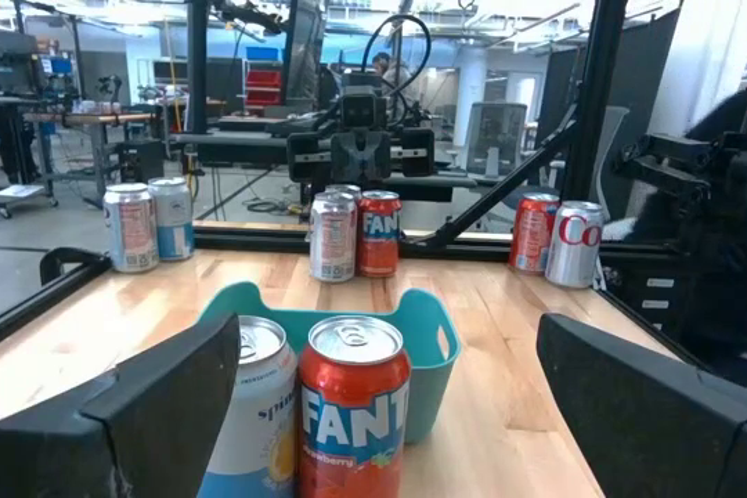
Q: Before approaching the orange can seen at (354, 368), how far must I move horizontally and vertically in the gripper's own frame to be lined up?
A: 0.009 meters left; 0.077 meters down
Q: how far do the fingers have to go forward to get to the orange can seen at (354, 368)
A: Approx. 0.097 meters
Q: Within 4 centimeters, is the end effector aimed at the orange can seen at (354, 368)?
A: No
